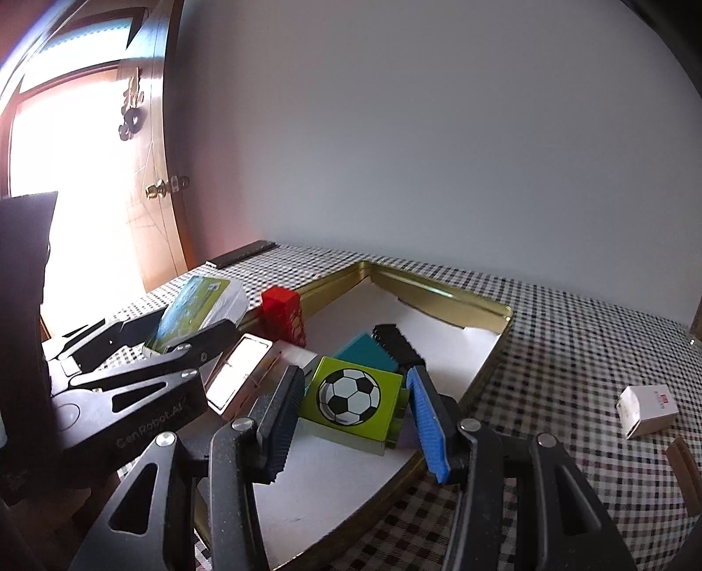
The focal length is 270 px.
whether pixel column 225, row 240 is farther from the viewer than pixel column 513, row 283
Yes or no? Yes
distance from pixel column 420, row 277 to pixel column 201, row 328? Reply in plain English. Pixel column 420, row 277 and pixel column 201, row 328 are 8.4 inches apart.
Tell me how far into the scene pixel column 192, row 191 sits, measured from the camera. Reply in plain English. In this image, the depth of pixel column 192, row 191 is roughly 30.0 inches.
